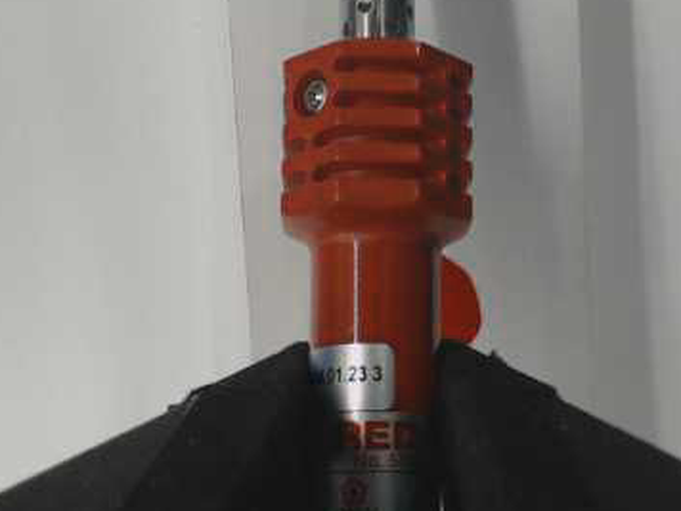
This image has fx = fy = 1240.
- Say whether the soldering iron located at [375, 266] sits closer to the lens than the surface at [544, 211] does.
- Yes.
- depth of the surface at [347, 92]
No need to be exact.
- 0.15 m.
- Checking: how far is the soldering iron located at [375, 266] from the surface at [544, 211]? No need to be exact.
- 0.06 m.
